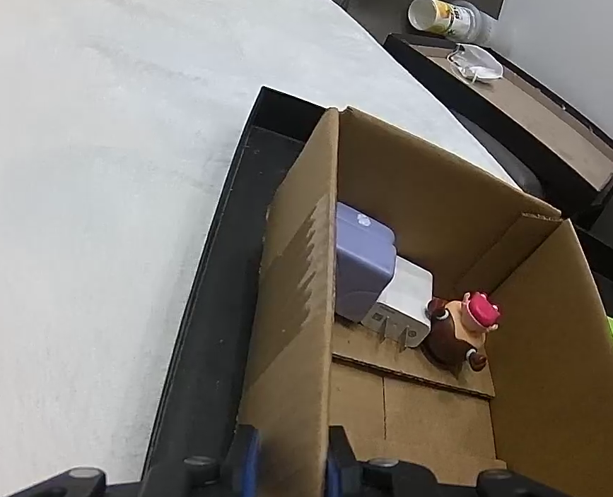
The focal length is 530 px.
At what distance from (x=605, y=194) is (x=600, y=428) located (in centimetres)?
49.4

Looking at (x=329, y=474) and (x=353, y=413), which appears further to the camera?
(x=353, y=413)

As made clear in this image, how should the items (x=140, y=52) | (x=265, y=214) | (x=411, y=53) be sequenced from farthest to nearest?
(x=411, y=53) → (x=140, y=52) → (x=265, y=214)

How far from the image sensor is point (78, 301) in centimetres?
24.2

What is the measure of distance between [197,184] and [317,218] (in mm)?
154

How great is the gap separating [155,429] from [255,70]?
0.38 m

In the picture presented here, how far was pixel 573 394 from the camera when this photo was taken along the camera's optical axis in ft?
0.75

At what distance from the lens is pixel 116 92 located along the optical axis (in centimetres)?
37.4

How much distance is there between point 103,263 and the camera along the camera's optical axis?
263 mm

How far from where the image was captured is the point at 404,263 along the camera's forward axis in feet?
1.01

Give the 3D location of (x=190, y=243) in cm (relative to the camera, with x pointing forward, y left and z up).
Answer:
(29.7, 6.6, 0.4)

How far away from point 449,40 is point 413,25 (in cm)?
7.9

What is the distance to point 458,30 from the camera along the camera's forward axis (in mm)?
858

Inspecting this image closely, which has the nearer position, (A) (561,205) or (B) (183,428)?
(B) (183,428)

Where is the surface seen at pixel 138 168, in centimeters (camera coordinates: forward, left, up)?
(32.5, 10.8, 5.4)

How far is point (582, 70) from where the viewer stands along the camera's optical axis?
901mm

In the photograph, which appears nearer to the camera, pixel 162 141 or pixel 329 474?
pixel 329 474

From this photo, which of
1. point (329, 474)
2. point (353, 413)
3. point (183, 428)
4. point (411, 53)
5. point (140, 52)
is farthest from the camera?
point (411, 53)

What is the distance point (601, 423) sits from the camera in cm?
20.4

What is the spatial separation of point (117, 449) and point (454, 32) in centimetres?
87.9

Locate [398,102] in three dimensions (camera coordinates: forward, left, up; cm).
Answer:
(54.4, -9.8, 15.9)

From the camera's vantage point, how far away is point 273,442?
0.15 m

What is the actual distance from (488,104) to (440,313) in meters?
0.44
